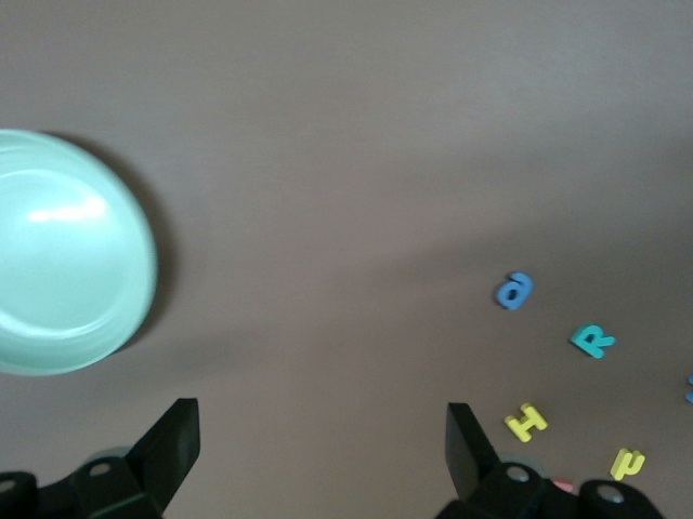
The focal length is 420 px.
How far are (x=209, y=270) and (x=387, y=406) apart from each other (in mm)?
211

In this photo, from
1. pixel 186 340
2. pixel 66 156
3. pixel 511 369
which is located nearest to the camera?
pixel 66 156

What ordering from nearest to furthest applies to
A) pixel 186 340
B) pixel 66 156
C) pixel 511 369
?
pixel 66 156
pixel 186 340
pixel 511 369

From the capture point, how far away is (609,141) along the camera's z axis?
0.363 metres

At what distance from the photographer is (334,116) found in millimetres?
345

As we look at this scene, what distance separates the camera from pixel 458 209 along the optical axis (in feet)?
1.209

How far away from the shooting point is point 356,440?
41.4 centimetres

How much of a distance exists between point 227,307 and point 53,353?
6.07 inches

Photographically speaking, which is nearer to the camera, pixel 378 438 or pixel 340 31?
pixel 340 31

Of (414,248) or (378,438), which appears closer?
(414,248)

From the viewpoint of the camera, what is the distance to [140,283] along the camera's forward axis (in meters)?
0.352

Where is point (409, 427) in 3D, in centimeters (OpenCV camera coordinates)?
(5.9, 16.3, 41.5)

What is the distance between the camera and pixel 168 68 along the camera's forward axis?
1.083ft

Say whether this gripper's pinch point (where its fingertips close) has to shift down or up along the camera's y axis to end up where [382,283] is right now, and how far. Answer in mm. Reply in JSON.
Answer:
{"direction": "up", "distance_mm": 44}

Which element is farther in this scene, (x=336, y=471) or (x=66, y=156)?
(x=336, y=471)

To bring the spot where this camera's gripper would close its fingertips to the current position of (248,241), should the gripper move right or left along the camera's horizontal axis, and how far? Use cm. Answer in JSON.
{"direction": "left", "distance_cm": 7.8}

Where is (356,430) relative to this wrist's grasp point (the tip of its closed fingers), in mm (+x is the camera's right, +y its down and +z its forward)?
(17, 102, 248)

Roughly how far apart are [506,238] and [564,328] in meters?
0.111

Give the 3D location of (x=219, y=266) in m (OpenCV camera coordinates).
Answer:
(-0.114, 0.002, 0.367)

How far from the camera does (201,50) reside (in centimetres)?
32.8

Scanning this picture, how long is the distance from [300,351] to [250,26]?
0.910 feet

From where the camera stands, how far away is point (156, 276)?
36.7 centimetres

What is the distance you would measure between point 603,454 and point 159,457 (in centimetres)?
47.7

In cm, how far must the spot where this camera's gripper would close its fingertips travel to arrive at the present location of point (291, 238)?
22.2

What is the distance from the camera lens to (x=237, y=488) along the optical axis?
41.8 cm

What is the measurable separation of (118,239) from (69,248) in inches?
1.69

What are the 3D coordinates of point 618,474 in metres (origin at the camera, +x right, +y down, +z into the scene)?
(0.284, 0.222, 0.439)
